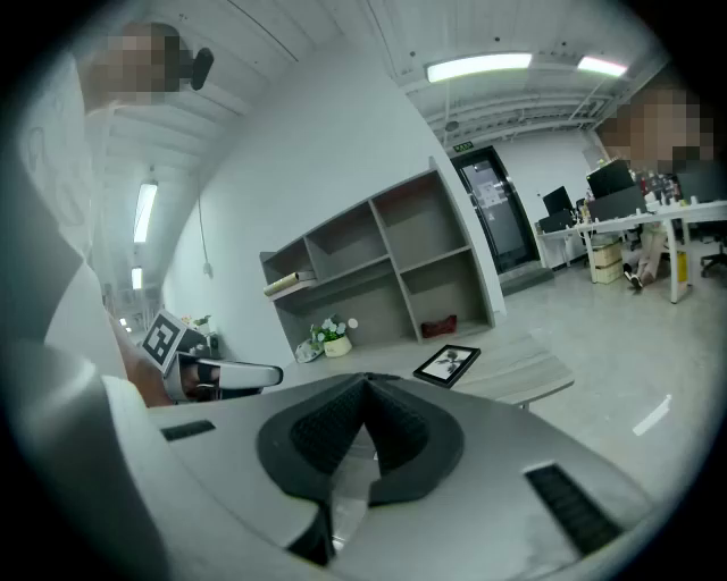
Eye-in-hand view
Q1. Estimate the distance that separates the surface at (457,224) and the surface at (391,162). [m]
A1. 0.385

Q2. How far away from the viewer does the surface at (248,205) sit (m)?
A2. 0.996

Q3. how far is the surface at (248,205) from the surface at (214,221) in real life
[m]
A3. 0.592

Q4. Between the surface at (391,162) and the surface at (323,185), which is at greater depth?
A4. surface at (323,185)

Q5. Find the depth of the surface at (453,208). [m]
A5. 0.500

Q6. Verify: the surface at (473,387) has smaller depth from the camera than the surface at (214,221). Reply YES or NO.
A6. YES.

